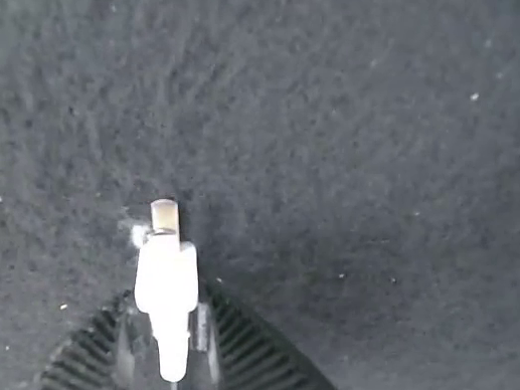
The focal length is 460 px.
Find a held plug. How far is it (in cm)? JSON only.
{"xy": [166, 270], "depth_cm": 11.0}
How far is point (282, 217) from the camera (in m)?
0.109
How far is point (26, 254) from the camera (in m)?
0.121
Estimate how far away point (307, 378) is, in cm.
9.2
